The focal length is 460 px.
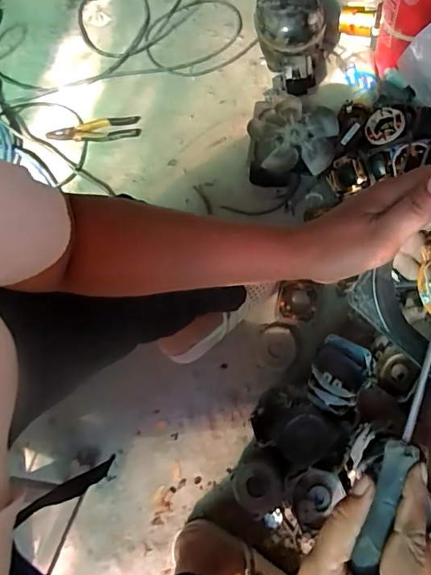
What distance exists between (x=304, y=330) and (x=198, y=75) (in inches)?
24.94

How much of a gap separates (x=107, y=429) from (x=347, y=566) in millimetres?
679

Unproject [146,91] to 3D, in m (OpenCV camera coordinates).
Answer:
(-0.157, -0.462, 1.054)

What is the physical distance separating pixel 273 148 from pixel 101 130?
40.3 centimetres

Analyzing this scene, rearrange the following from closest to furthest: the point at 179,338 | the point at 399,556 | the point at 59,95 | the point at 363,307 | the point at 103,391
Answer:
1. the point at 399,556
2. the point at 363,307
3. the point at 179,338
4. the point at 103,391
5. the point at 59,95

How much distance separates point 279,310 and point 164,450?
317 mm

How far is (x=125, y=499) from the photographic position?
0.883m

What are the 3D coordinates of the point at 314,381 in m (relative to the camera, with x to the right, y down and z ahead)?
(0.161, 0.144, 0.741)

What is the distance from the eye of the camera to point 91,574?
33.78 inches

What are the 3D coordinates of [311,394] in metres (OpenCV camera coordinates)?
(0.158, 0.164, 0.747)

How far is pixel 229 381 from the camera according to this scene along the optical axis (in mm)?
892

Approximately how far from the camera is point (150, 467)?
0.892m

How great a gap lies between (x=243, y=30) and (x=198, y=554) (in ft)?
3.411

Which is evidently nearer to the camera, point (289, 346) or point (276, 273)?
point (276, 273)

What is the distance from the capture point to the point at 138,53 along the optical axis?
1.066m

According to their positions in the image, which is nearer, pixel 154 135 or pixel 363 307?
pixel 363 307

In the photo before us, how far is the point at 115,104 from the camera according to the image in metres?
1.057

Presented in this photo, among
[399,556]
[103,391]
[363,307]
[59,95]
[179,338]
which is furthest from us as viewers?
[59,95]

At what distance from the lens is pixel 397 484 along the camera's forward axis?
0.952 ft

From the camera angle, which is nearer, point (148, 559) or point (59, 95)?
point (148, 559)

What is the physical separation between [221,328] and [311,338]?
6.50 inches

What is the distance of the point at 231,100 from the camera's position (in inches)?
39.12

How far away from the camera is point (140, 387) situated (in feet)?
3.008
